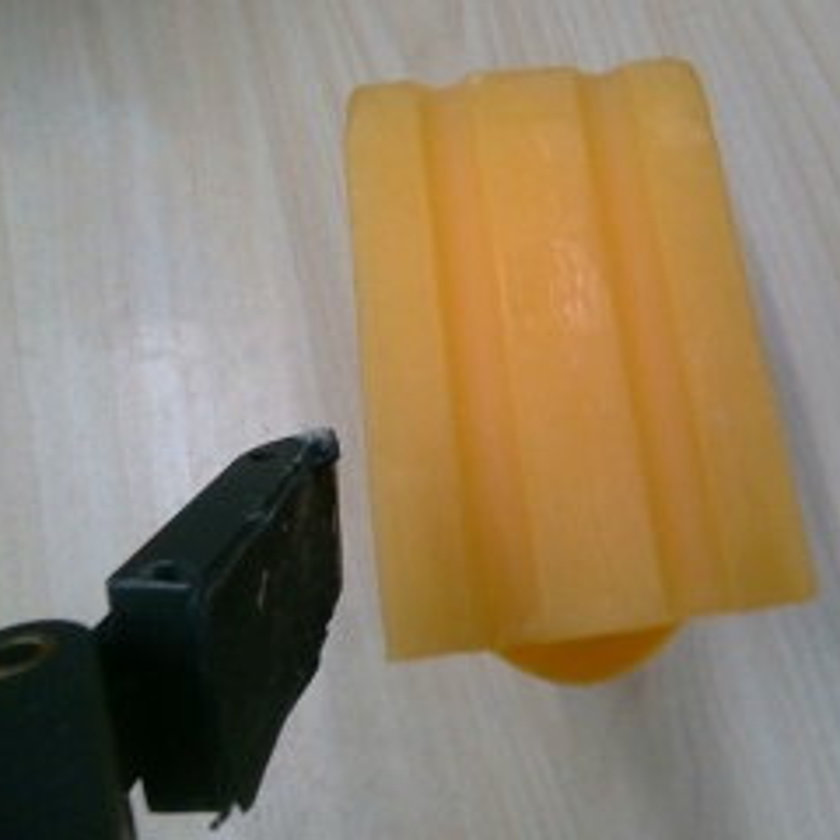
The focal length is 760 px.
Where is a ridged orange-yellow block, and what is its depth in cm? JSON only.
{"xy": [582, 505], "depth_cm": 12.8}
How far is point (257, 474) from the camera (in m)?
0.084
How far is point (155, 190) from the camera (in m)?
0.238
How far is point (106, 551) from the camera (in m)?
0.208
